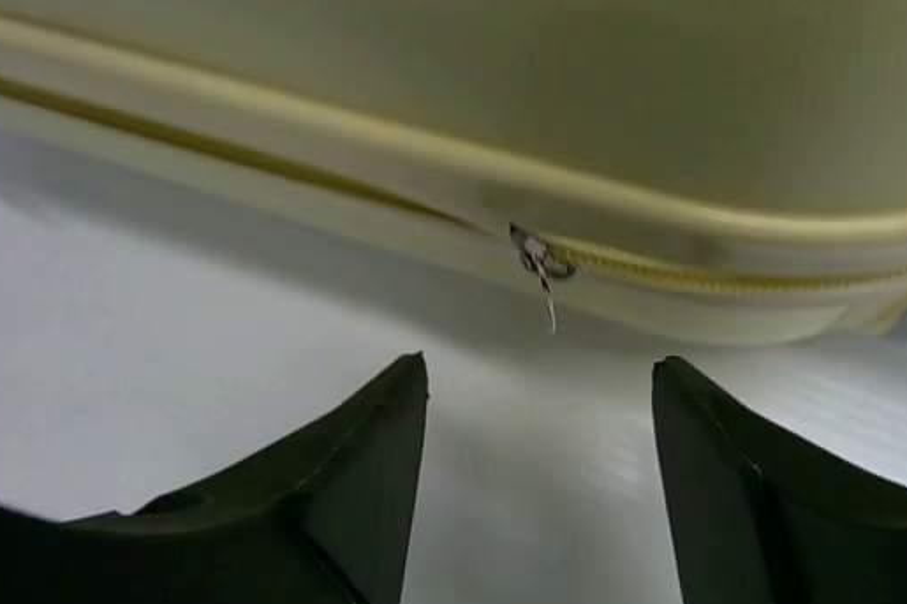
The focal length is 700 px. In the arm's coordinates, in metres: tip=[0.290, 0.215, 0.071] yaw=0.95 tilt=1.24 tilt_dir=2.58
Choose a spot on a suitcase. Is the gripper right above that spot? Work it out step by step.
Suitcase: at (744, 92)
Where the gripper would land: (579, 434)
Gap right in the image ≈ 0.037 m
Gap up in the image ≈ 0.018 m
Image right, in the arm's axes = (cos(yaw), sin(yaw)) = (cos(0.95), sin(0.95)) = (0.582, 0.813)
Image up, in the arm's axes = (-sin(yaw), cos(yaw)) = (-0.813, 0.582)
Move = gap right × image right + gap up × image up = 0.037 × (0.582, 0.813) + 0.018 × (-0.813, 0.582) = (0.007, 0.041) m
Goal = tip + move = (0.290, 0.215) + (0.007, 0.041) = (0.297, 0.256) m
Length of the move = √(0.007² + 0.041²) = 0.042 m
Lined up (within 0.02 m)? 0.042 ≥ 0.02, so no
